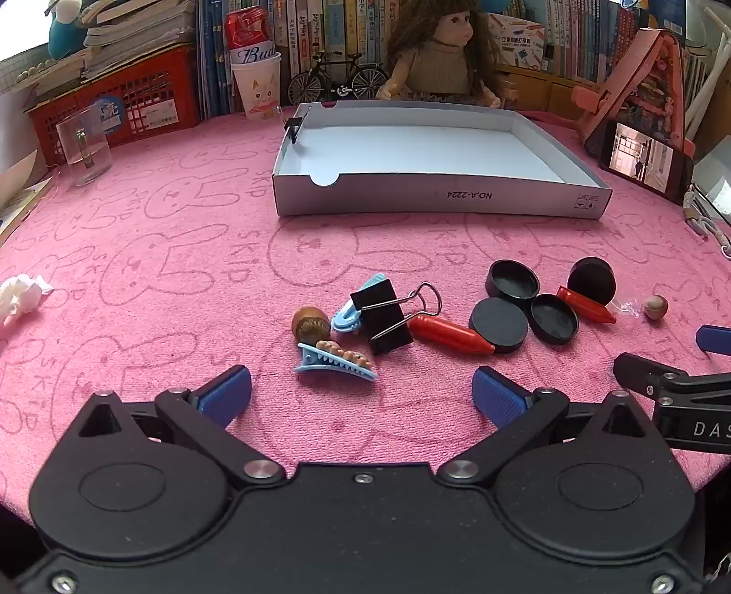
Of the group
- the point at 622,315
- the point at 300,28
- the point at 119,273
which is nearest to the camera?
the point at 622,315

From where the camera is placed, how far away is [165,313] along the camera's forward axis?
0.186 m

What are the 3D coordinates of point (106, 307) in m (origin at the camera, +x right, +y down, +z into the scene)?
(-0.178, 0.014, 0.187)

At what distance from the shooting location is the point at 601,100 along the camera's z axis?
0.374m

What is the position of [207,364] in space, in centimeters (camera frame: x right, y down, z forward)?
(-8.1, 4.0, 16.2)

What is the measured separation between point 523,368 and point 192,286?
20.4 centimetres

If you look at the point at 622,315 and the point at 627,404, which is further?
the point at 622,315

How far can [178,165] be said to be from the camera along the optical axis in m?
0.349

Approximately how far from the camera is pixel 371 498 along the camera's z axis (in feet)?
0.176

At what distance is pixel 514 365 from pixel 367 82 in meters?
0.513

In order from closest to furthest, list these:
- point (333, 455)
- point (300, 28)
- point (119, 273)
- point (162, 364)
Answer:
point (333, 455)
point (162, 364)
point (119, 273)
point (300, 28)

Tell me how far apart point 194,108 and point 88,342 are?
459 mm

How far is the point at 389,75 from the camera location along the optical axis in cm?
47.3

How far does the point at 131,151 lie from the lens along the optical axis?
16.52 inches

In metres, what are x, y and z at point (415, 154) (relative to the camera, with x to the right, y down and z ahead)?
(0.056, -0.144, 0.344)

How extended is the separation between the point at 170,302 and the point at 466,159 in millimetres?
315

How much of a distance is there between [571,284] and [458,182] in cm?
11.1

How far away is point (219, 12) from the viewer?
1.202 ft

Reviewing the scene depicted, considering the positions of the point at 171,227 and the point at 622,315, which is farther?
the point at 171,227

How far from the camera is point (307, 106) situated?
1.292ft

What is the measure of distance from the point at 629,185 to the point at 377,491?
1.644ft

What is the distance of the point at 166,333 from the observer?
0.572 ft
